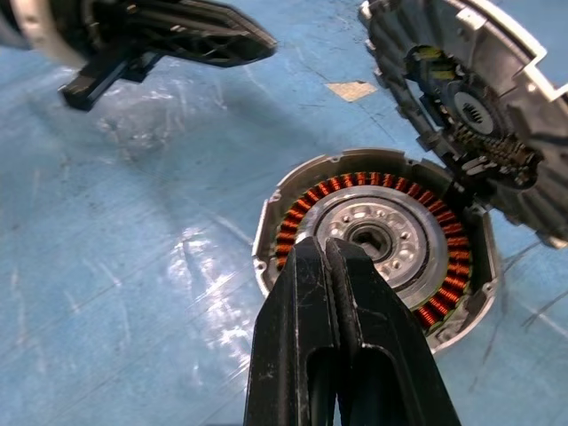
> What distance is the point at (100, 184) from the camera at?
Around 0.222 metres.
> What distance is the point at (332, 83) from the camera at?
Around 0.252 metres.
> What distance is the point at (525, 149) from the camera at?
Around 0.093 metres.
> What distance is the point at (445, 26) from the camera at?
Around 0.080 metres.
